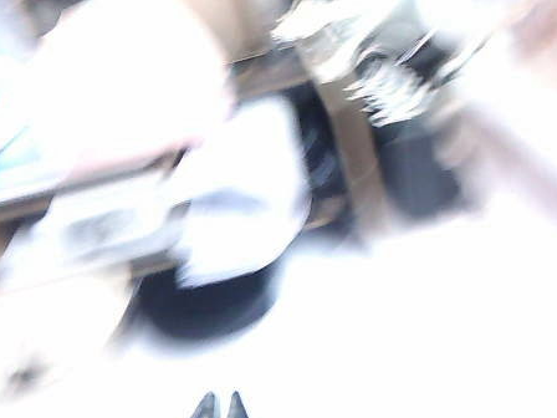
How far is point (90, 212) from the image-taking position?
1.213ft

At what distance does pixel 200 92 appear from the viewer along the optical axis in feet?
1.11

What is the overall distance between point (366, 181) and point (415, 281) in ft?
0.26

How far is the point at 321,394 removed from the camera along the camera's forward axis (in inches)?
11.91

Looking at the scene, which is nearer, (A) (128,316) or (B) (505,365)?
(B) (505,365)

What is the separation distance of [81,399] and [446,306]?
22.3 centimetres

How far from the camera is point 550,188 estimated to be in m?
0.41

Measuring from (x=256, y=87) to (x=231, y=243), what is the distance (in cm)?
14.3

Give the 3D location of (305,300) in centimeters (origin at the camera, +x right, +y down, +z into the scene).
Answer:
(1.7, 5.9, 37.1)

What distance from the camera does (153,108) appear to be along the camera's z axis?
1.082 ft

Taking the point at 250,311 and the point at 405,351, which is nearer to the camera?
the point at 405,351

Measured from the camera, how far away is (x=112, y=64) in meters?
0.34

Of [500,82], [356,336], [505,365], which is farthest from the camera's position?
[500,82]

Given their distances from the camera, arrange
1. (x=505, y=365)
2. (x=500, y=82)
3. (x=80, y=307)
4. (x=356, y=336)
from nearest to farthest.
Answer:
(x=505, y=365), (x=356, y=336), (x=80, y=307), (x=500, y=82)

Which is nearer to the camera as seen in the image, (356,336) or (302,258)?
(356,336)

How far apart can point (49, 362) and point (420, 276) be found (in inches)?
9.82

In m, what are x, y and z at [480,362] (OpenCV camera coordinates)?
(0.103, 0.078, 0.295)

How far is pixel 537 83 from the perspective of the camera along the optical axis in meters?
0.42

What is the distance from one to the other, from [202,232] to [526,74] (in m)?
0.27

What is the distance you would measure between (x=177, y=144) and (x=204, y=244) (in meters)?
0.07

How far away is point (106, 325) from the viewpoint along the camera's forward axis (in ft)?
1.27

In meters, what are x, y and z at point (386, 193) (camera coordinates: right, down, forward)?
(0.080, -0.012, 0.422)

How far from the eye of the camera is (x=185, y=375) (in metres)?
0.34
